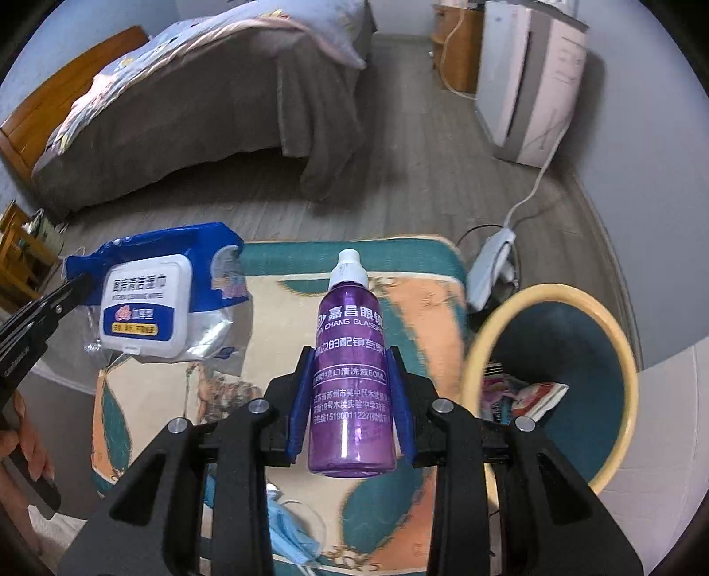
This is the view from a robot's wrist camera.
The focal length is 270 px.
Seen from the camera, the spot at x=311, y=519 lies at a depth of 19.2 cm.
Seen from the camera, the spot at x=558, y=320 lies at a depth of 26.7 cm.
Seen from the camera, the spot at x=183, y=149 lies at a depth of 63.2 cm.
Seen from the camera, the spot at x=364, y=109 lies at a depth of 96.9 cm.
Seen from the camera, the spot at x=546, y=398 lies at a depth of 31.6 cm.
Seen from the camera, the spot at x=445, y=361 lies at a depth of 25.4 cm.
